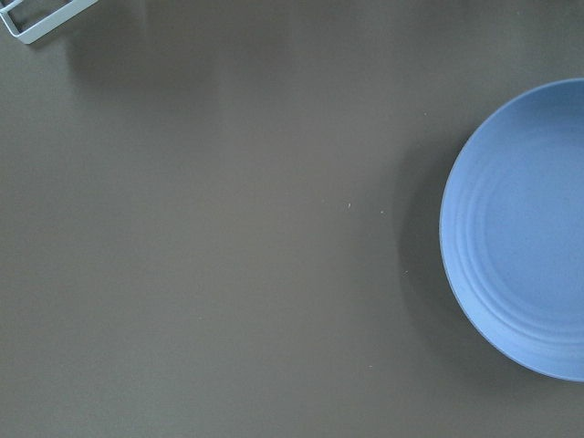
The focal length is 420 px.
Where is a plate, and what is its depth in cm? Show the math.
Position in the image: (529, 236)
Endpoints: (511, 99), (511, 359)
Size in the image = 359 - 99 = 260 px
Physical size ≈ 19.2 cm
Distance = focal length × physical size / size in the image = 420 × 19.2 / 260 = 31.0 cm
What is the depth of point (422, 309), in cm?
34.3
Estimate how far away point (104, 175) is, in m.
0.346
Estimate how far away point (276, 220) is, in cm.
34.4
